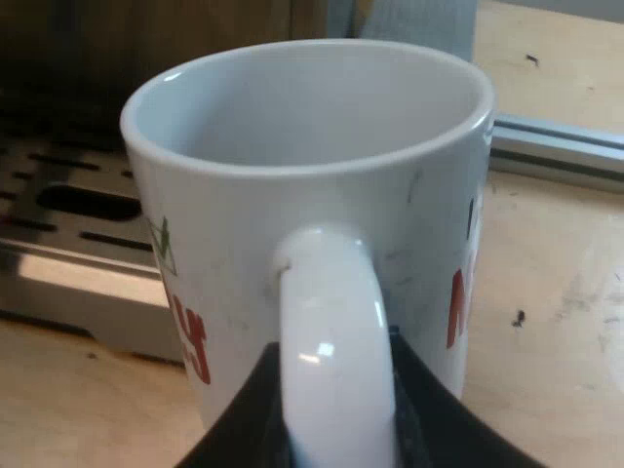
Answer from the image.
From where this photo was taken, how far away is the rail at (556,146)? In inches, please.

About 16.3 inches from the camera.

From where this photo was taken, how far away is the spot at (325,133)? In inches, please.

About 6.8 inches from the camera.

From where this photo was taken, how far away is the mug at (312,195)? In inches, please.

About 4.1 inches from the camera.

